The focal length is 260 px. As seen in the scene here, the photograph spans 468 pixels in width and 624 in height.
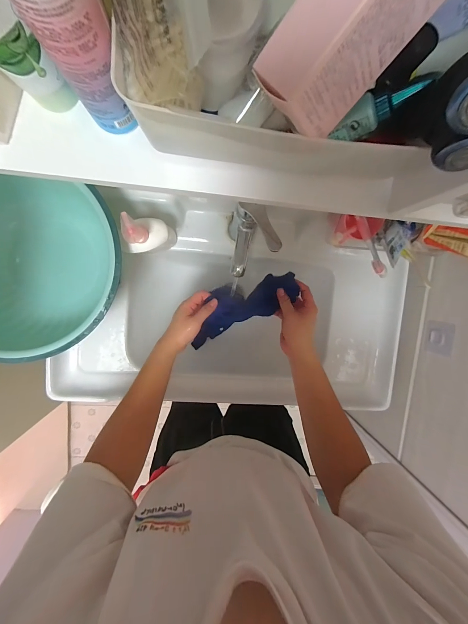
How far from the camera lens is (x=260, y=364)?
2.335 ft

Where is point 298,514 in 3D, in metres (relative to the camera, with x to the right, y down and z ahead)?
(0.072, 0.225, 0.292)

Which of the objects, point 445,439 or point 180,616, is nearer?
point 180,616

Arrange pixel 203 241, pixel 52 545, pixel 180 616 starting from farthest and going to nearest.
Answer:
pixel 203 241 → pixel 52 545 → pixel 180 616

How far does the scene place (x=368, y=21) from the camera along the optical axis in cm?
13.0

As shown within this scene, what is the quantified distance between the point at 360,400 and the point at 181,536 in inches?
21.11

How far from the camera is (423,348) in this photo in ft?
1.949

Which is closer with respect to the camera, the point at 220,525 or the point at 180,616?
the point at 180,616

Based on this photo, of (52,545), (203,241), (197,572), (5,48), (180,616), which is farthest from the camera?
(203,241)

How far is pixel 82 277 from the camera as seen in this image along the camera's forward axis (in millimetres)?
556

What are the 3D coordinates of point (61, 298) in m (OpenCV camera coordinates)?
(-0.357, -0.027, 0.543)

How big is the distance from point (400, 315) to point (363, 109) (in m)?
0.554

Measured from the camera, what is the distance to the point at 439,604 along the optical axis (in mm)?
197

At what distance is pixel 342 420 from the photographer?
17.61 inches

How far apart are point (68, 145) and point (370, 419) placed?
2.872 feet

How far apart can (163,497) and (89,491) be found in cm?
9.2

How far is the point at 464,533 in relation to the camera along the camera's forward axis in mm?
457

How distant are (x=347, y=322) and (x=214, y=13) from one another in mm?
646

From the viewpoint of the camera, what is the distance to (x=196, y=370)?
2.314 ft

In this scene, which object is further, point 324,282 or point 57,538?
point 324,282

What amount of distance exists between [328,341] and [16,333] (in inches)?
26.64

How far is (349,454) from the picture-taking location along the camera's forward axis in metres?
0.424

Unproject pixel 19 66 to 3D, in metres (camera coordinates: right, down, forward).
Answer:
(-0.150, -0.171, 0.183)
